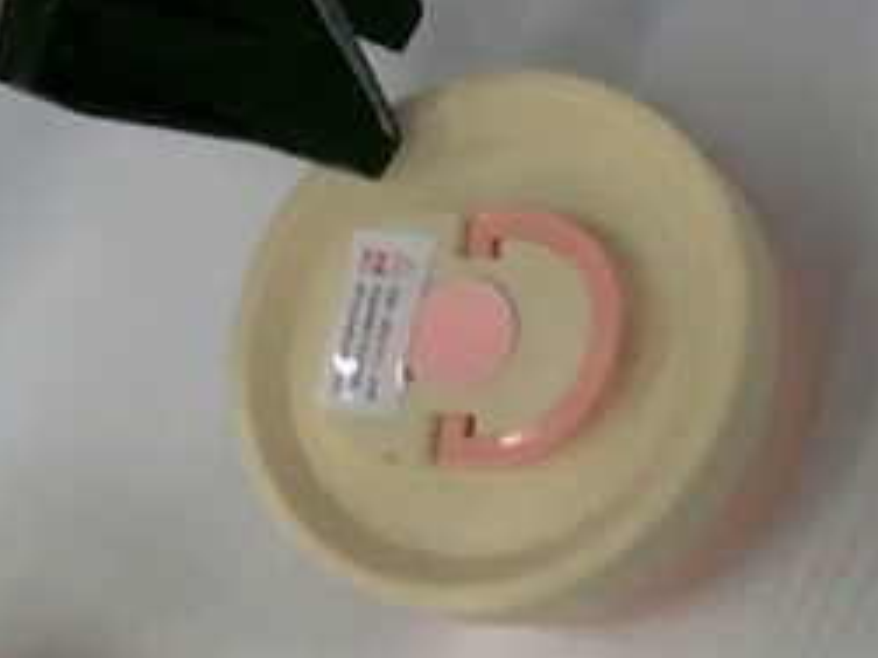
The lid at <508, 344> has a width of 11.7 cm.
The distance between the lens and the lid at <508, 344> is 27.9 cm.
